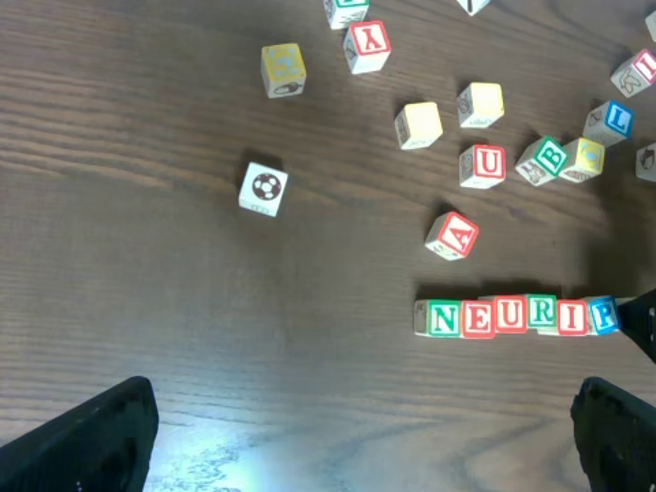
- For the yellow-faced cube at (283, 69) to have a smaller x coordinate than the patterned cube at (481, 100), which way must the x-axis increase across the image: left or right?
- right
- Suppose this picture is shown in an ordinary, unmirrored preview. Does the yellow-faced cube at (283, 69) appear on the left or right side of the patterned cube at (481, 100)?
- left
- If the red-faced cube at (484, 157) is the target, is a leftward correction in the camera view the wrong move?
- yes
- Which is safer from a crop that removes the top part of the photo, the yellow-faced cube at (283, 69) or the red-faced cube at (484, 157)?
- the red-faced cube
